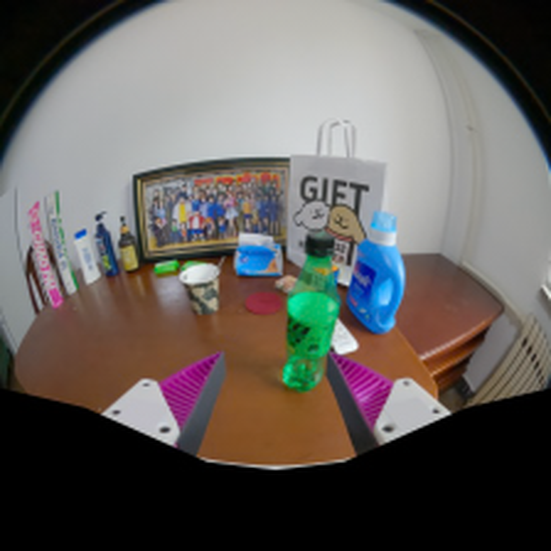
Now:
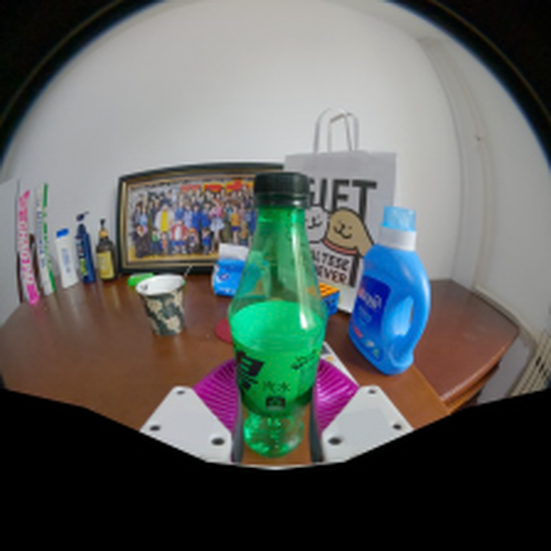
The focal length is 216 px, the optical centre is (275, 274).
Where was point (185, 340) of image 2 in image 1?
[221, 316]
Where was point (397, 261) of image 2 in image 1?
[381, 253]
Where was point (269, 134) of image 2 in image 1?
[272, 128]
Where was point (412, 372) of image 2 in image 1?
[394, 333]
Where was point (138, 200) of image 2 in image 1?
[155, 195]
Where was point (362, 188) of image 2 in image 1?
[357, 189]
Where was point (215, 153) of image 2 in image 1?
[223, 148]
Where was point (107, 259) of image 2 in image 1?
[131, 252]
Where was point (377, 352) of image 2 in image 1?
[368, 317]
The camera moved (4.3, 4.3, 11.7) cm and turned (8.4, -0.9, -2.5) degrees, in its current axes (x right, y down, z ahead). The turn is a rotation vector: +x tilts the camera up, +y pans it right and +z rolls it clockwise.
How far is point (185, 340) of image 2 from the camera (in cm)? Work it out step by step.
Match in image 1: (221, 316)
Lens distortion: too large to triangulate
Estimated depth: about 34.7 cm
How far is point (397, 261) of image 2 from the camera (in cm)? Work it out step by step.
Match in image 1: (381, 253)
Lens distortion: too large to triangulate
Estimated depth: about 26.0 cm
